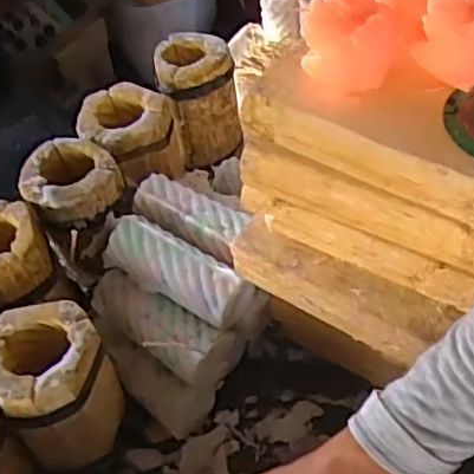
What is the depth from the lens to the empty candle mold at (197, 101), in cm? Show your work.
Edge pixels: (174, 33), (217, 164)
Real size across the line of sight ≈ 16.7 cm
Size in the image = √((217 − 174)² + (164 − 33)²) = 138 px
Focal length ≈ 670 px
Distance from the camera = focal length × real size / size in the image = 670 × 16.7 / 138 = 81.1 cm
